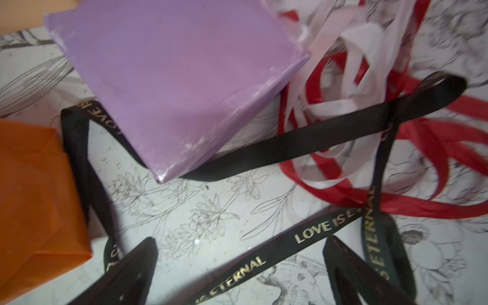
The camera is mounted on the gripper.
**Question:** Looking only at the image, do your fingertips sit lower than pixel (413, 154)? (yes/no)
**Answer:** Yes.

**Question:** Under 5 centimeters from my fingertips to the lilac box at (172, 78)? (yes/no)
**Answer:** No.

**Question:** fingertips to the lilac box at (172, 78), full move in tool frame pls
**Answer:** 4.6 centimeters left; 7.6 centimeters up; 6.0 centimeters forward.

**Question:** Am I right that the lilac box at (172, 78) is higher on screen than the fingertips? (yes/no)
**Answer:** Yes.

